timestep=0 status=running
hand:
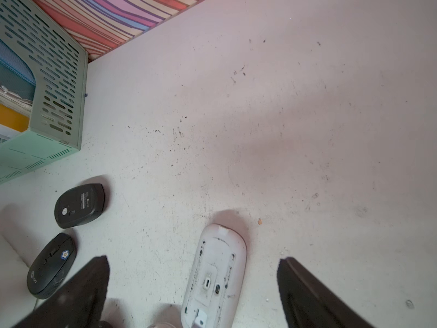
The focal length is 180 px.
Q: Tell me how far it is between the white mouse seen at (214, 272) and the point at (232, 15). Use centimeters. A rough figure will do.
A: 36
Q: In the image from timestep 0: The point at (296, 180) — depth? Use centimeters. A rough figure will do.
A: 22
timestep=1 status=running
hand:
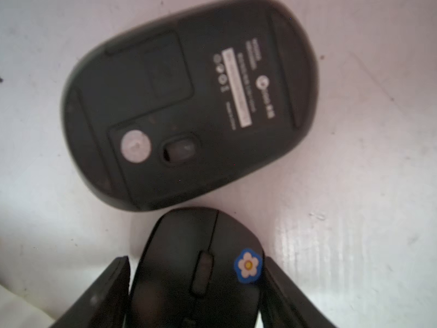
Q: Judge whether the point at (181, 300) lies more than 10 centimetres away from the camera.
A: No.
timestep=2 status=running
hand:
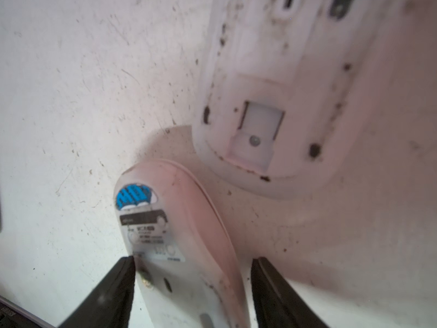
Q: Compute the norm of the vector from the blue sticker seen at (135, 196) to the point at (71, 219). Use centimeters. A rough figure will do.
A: 12
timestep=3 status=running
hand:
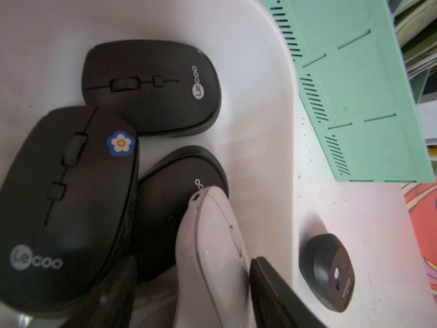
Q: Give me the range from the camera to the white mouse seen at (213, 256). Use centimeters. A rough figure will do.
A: 8
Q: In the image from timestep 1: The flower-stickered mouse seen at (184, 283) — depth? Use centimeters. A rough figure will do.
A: 8
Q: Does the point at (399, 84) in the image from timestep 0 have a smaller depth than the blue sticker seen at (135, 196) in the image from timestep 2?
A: No.
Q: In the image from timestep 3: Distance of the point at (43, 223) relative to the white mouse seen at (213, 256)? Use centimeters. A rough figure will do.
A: 7
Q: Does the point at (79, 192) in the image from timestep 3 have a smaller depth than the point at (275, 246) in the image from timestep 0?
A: Yes.
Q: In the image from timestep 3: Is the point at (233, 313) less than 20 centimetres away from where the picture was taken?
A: Yes.
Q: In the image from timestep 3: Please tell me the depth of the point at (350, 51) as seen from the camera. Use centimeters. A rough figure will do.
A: 20
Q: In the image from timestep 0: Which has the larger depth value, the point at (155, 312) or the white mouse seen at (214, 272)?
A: point at (155, 312)
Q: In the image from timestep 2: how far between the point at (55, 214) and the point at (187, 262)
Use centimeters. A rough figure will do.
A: 16
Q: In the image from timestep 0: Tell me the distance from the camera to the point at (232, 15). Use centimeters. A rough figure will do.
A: 32
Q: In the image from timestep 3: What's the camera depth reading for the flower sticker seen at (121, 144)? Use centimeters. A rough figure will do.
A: 8
